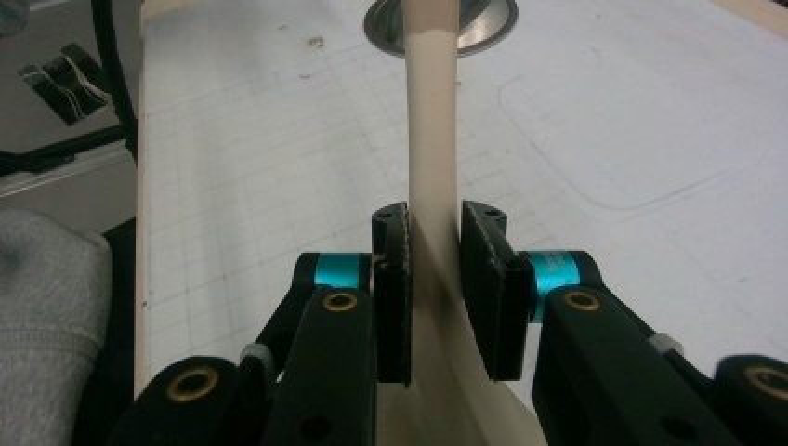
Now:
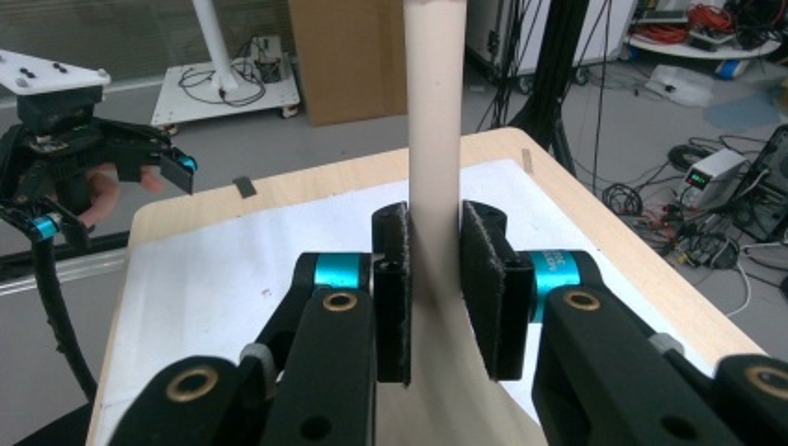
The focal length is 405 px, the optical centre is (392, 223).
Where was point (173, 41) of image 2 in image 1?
out of view
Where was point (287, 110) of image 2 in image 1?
out of view
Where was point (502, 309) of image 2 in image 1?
on the gripper
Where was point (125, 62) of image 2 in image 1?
out of view
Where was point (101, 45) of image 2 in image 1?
out of view
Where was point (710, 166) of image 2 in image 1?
out of view
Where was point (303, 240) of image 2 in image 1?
out of view
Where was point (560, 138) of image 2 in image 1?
out of view
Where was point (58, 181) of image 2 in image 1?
out of view
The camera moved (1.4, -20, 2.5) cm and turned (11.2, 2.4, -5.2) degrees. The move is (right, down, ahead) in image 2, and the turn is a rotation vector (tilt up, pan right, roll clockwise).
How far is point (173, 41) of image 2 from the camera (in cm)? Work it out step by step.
Same point in image 1: out of view, so can't triangulate
Estimated depth ~ 220.5 cm
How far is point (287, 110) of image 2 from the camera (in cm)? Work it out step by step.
Same point in image 1: out of view, so can't triangulate
Estimated depth ~ 192.4 cm
